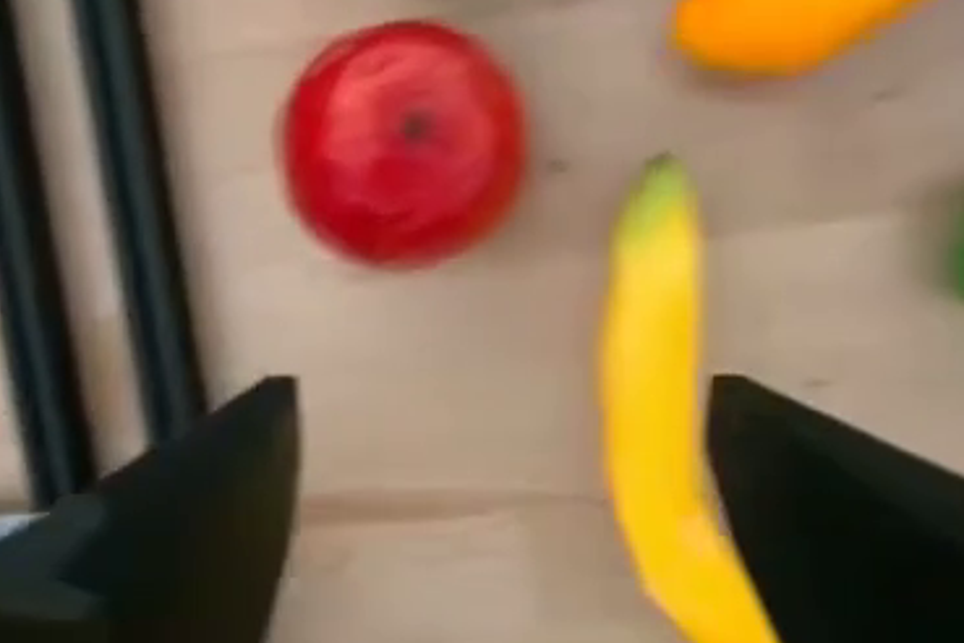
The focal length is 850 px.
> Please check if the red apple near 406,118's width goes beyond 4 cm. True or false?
True.
